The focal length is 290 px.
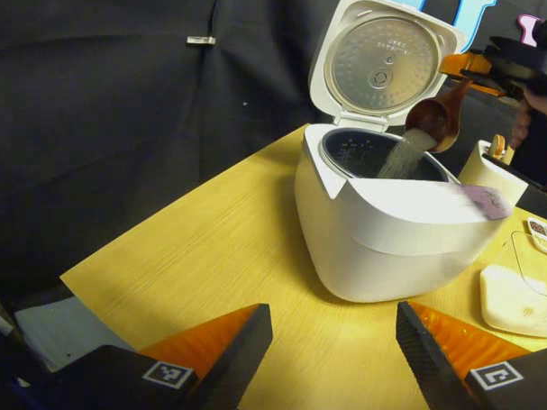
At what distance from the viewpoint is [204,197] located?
1.656ft

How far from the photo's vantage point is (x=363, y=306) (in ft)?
1.173

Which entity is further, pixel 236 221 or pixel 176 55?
pixel 176 55

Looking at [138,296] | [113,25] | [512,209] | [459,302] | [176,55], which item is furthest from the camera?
[176,55]

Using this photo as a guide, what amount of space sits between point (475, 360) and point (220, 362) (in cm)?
9.7

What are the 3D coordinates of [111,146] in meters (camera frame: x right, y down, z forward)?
(-0.475, -0.172, 0.720)

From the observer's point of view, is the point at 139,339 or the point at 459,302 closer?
the point at 139,339

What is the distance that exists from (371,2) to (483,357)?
18.12 inches

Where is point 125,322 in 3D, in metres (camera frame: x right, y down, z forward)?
(-0.184, 0.159, 0.287)

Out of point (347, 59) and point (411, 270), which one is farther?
point (347, 59)

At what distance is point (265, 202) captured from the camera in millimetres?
520

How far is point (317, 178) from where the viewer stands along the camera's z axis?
1.157 feet

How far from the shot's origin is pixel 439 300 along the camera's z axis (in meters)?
0.367

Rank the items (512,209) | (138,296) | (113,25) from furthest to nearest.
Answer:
(113,25) > (138,296) > (512,209)

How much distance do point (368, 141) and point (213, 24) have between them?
687mm

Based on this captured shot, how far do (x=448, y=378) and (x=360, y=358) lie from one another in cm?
26.4

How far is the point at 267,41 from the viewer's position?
75.8 centimetres

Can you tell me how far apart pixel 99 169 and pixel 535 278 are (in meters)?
1.115

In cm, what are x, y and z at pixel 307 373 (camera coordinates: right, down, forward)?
(2.6, 21.6, 27.2)

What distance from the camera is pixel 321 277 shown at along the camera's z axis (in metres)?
0.344

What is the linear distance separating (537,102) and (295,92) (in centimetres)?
76.1

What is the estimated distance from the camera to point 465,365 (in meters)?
0.072

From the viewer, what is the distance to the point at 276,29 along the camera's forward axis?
0.733m
